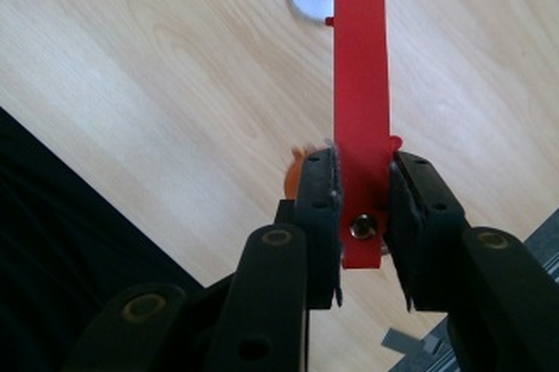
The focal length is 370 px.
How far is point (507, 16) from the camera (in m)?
0.361
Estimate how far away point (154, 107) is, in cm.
32.2
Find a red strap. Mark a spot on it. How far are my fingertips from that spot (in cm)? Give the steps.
Where the fingertips would meet: pixel (361, 197), depth ≈ 11.2 cm
Red strap: pixel (361, 141), depth ≈ 10.0 cm
Forward = object depth - fingertip depth = 10.0 - 11.2 = -1.2 cm
Right of the fingertips ≈ -0.1 cm
Down from the fingertips ≈ -1.6 cm
Total distance = √(forward² + right² + down²) = √((-1.2)² + (-0.1)² + (-1.6)²) = 2.0 cm
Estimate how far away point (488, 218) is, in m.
0.391
